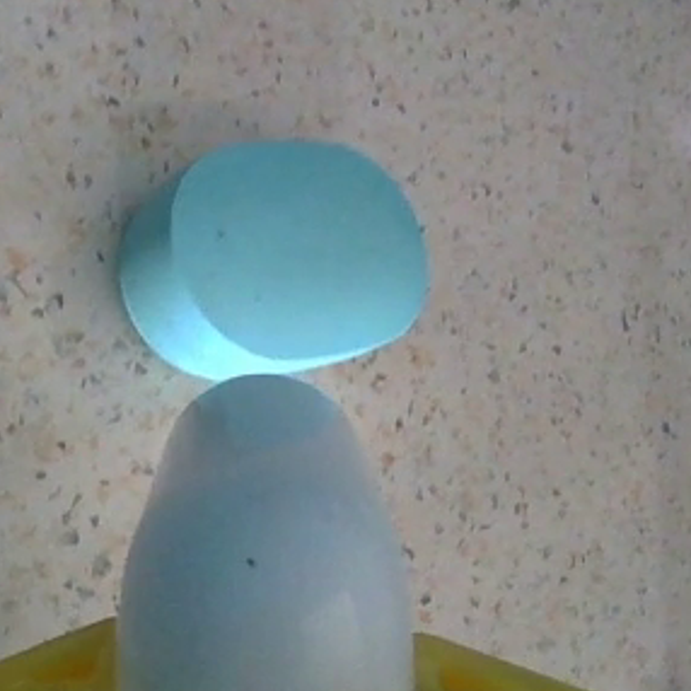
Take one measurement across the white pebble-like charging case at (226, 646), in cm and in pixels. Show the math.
True span: about 2.1 cm
Opposite edges: (119, 646), (414, 646)
Span in the image = 414 - 119 = 295 px
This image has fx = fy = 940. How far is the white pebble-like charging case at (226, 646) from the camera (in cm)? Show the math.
Depth = focal length * true span / span in the image = 940 * 2.1 / 295 = 6.7 cm
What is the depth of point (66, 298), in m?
0.163
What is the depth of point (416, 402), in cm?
20.8
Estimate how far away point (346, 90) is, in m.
0.218
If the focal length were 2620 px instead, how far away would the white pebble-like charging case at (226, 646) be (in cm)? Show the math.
Depth = focal length * true span / span in the image = 2620 * 2.1 / 295 = 18.7 cm
